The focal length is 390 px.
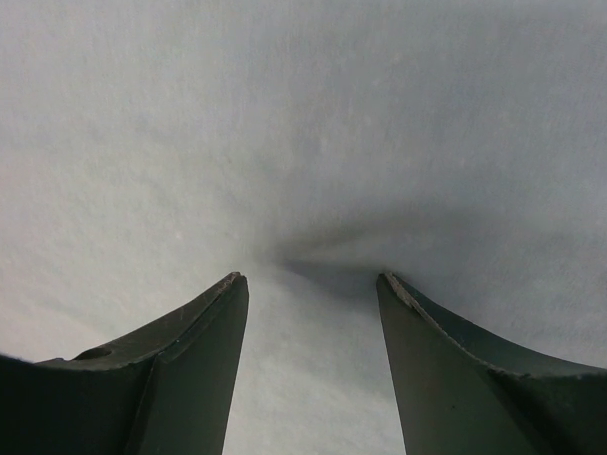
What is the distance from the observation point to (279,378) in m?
0.193

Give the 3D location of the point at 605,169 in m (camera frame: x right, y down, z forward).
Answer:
(0.085, -0.016, 0.107)

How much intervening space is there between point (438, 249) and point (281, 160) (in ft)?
0.211

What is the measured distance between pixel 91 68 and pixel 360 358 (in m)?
0.163

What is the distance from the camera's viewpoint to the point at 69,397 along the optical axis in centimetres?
4.9

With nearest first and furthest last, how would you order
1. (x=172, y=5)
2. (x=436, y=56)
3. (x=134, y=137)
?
(x=436, y=56), (x=172, y=5), (x=134, y=137)

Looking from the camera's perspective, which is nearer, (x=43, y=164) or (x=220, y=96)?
(x=220, y=96)

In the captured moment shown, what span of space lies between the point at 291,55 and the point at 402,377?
106 mm

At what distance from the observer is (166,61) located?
14.6cm

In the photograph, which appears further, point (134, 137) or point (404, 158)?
point (134, 137)

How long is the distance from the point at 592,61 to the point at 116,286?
0.725 feet

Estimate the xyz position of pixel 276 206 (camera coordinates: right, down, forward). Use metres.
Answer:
(-0.010, -0.008, 0.153)

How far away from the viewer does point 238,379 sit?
0.205 m

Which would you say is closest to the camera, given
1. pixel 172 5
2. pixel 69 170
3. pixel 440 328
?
pixel 440 328

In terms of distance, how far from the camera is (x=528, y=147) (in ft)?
0.369

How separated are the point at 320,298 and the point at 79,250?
136 millimetres

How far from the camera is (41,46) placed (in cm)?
16.6

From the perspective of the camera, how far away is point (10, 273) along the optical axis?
24.7 centimetres

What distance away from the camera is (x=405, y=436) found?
109 millimetres

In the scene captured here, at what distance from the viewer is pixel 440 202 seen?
128 mm

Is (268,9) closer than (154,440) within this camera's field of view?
No

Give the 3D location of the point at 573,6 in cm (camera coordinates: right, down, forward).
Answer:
(6.8, -5.5, 9.6)
